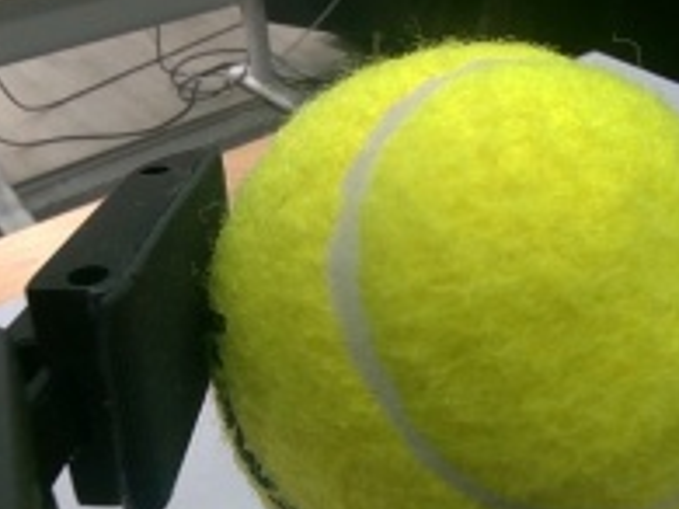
Estimate the distance from the camera to the held ball at pixel 492,325. In cm, please. Answer in a sentence.
The held ball at pixel 492,325 has a depth from the camera of 7.1 centimetres.
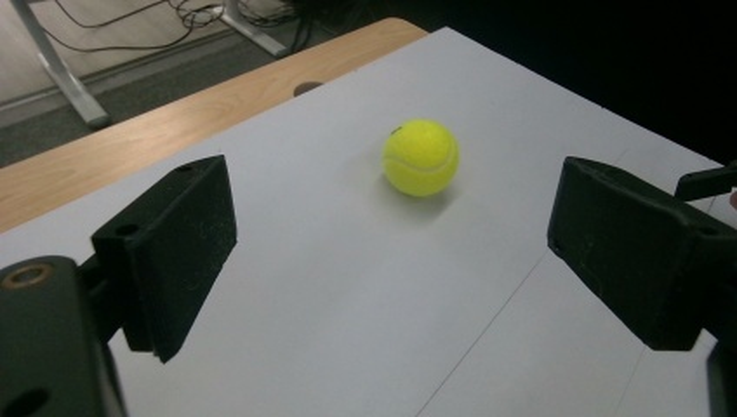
Estimate the distance from the camera to the loose ball at pixel 421,157. In cm, please. Answer in a sentence.
The loose ball at pixel 421,157 has a depth from the camera of 29.8 centimetres.
